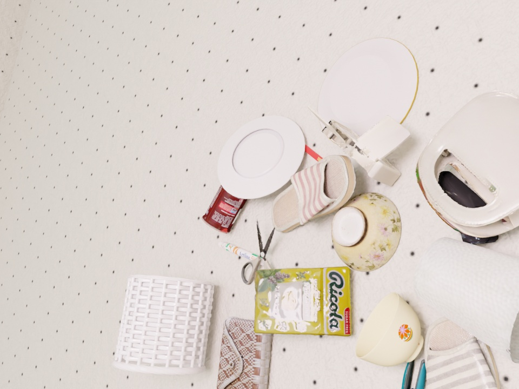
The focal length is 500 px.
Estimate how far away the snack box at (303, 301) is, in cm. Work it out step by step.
Edges: (255, 300), (351, 300)
Physical size ≈ 17.3 cm
Size in pixels = 351 - 255 = 96 px
Depth = focal length * physical size / size in pixels = 500 * 17.3 / 96 = 90.1 cm
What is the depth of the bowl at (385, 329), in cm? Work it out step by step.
Edges: (391, 293), (391, 366)
Physical size ≈ 11.5 cm
Size in pixels = 366 - 293 = 73 px
Depth = focal length * physical size / size in pixels = 500 * 11.5 / 73 = 78.8 cm
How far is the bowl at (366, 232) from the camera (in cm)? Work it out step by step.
Edges: (367, 192), (367, 272)
Physical size ≈ 14.2 cm
Size in pixels = 272 - 192 = 80 px
Depth = focal length * physical size / size in pixels = 500 * 14.2 / 80 = 88.8 cm
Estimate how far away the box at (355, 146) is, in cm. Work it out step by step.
Edges: (310, 110), (410, 134)
Physical size ≈ 17.5 cm
Size in pixels = sqrt((410 - 310)^2 + (134 - 110)^2) = 103 px
Depth = focal length * physical size / size in pixels = 500 * 17.5 / 103 = 85.0 cm
